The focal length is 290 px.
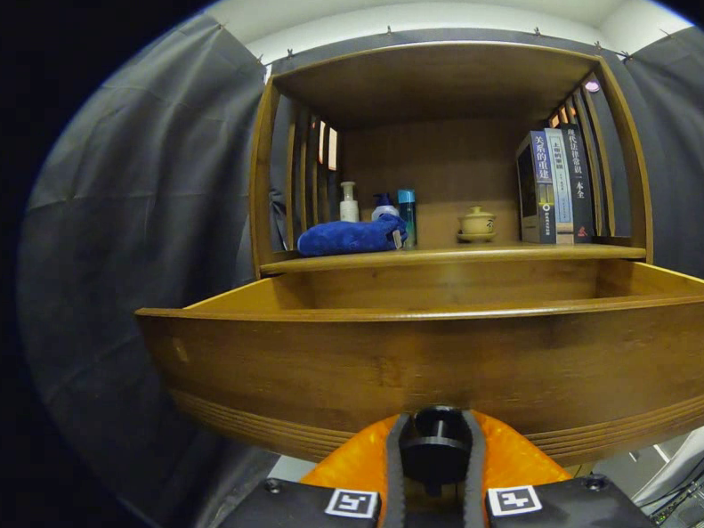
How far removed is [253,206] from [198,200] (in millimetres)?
749

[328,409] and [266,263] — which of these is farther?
[266,263]

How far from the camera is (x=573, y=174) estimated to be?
0.41 metres

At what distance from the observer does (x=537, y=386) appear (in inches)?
5.20

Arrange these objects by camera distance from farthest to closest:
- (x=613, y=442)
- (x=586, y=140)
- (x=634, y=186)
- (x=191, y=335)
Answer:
(x=586, y=140) → (x=634, y=186) → (x=191, y=335) → (x=613, y=442)

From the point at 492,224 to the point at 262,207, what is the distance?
1.577ft

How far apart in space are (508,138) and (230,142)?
1167mm

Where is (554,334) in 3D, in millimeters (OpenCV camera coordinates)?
(109, 43, 126)

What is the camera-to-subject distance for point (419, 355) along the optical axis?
0.16 metres

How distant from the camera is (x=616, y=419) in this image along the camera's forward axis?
108 mm

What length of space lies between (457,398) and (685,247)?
4.897 ft

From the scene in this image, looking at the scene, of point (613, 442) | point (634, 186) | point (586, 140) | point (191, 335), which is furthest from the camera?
point (586, 140)

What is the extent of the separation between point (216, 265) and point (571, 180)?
3.929ft

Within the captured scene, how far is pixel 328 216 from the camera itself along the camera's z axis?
0.71m

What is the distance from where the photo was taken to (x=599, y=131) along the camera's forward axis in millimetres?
346

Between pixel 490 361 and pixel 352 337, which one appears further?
pixel 352 337

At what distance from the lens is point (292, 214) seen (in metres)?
0.56

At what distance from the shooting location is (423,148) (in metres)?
0.72

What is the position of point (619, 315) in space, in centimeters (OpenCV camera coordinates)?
(14.8, 3.0, 11.0)

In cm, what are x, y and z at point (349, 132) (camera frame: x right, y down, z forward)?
(-3.6, -44.8, 79.4)

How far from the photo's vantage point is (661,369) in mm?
95

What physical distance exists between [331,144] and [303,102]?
180mm
